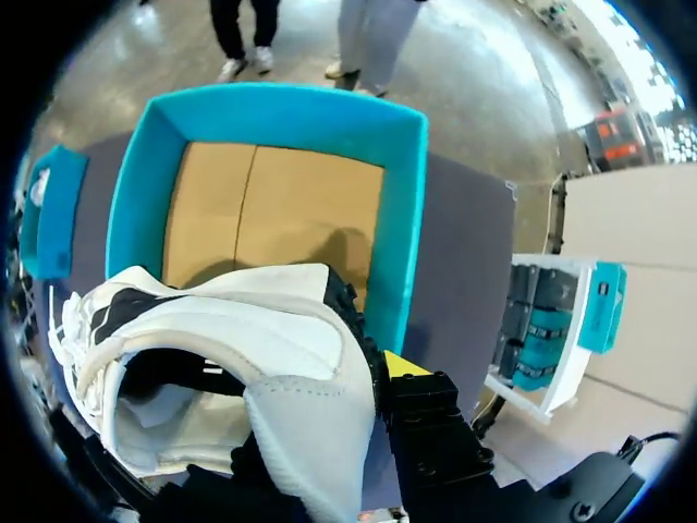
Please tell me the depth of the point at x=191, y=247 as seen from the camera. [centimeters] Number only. 28.6
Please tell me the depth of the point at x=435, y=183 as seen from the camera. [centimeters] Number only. 37.9
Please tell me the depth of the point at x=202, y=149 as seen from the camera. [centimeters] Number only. 27.5
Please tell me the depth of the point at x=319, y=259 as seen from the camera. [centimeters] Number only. 33.6
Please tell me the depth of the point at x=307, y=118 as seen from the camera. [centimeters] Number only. 23.7
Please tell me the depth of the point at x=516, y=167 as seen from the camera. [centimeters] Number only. 139.1
